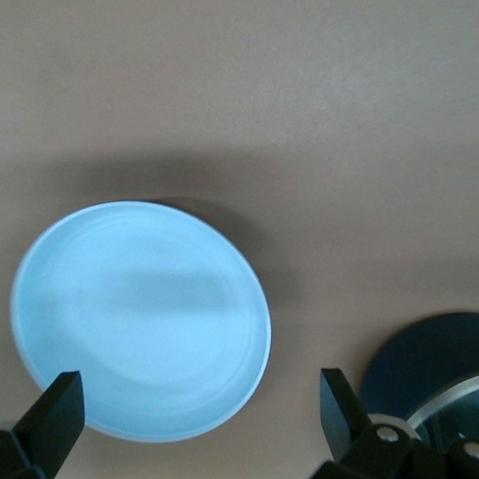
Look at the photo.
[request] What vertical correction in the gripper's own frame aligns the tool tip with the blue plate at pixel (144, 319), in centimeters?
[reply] The gripper's vertical error to the blue plate at pixel (144, 319), expressed in its own frame, is 3.2 centimeters down.
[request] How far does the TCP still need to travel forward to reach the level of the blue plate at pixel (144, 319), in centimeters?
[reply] The approach depth from the fingertips to the blue plate at pixel (144, 319) is about 16.3 centimeters.
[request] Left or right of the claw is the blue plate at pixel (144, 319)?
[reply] The blue plate at pixel (144, 319) lies to the gripper's left.
